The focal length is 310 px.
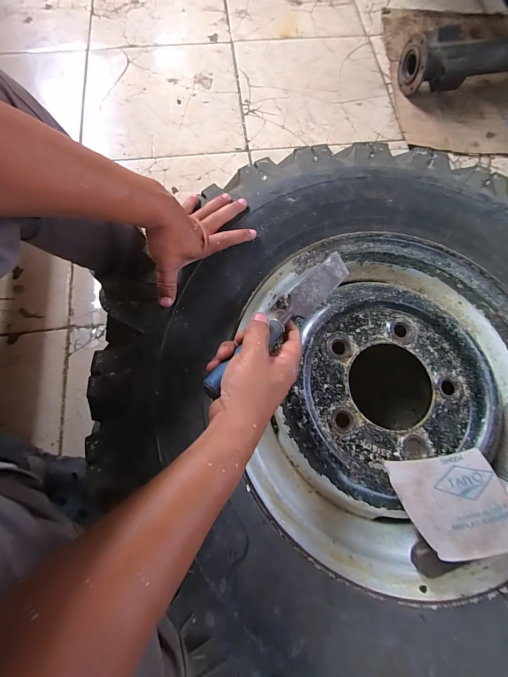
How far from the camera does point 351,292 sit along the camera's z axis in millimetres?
461

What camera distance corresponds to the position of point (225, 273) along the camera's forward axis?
41.5cm

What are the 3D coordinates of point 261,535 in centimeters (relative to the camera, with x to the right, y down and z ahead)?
(0.7, 20.6, 37.0)

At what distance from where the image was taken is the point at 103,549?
212 mm

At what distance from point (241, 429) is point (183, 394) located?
5.44 inches

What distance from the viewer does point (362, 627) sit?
1.162ft

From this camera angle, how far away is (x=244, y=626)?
1.109 feet

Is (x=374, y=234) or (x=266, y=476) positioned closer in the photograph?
(x=266, y=476)

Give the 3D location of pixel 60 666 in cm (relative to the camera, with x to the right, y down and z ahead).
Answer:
(-9.4, 15.5, 17.3)

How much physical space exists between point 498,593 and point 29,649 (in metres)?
0.44

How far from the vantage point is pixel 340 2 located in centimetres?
83.0

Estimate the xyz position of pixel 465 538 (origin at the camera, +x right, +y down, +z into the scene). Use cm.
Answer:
(22.7, 20.8, 37.5)

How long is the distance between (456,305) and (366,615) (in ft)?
1.36

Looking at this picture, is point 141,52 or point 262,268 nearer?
point 262,268

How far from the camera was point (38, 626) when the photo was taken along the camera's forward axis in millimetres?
184

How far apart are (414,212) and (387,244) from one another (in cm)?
6.0

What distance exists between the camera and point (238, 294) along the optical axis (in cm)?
42.4

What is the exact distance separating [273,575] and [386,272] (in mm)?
427

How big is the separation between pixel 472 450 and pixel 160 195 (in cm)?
48.5

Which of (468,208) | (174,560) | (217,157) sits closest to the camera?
(174,560)

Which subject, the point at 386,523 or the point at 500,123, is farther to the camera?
the point at 500,123

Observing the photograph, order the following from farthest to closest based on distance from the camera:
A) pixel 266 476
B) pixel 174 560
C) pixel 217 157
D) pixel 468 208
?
pixel 217 157 > pixel 468 208 > pixel 266 476 > pixel 174 560

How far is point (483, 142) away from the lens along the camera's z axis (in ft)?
2.42
